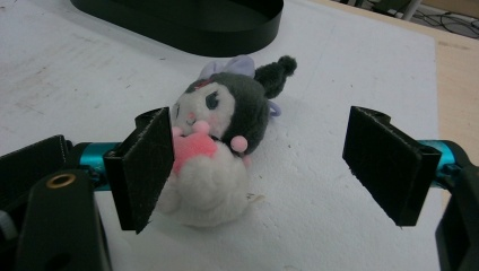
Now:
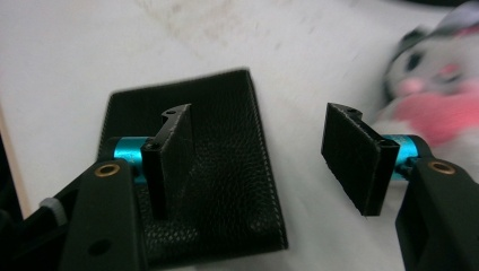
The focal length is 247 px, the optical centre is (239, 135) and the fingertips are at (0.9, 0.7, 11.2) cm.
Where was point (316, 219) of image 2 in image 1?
[139, 248]
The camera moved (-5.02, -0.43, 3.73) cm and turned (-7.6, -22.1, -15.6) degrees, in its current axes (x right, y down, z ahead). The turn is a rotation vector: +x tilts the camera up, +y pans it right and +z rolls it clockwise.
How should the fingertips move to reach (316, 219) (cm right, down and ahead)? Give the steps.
Match in image 1: (139, 248)
Lens distortion: small
With the camera's turn undone = (139, 248) rotated by (7.6, 22.1, 15.6) degrees = (222, 188)
Shift in x = 222 - 316 = -94 px
Pixels from centre = 222 - 239 = -17 px
Depth = (focal length * move right - pixels from centre * move ahead) / shift = (247 * (-5.02) - (-17) * 3.73) / (-94) = (-1239.94 - (-63.41)) / (-94) = -1176.53 / (-94) = 12.5 cm
Right of the camera = (x - centre x) * depth / focal length = (316 - 239) * 12.5 / 247 = 3.9 cm
Down from the camera = (y - centre y) * depth / focal length = (219 - 135) * 12.5 / 247 = 4.3 cm
Offset = (right, down, depth) - fingertips = (3.9, 4.3, 12.5) - (0.9, 0.7, 11.2) = (3.0, 3.6, 1.3) cm
Between the fingers? no
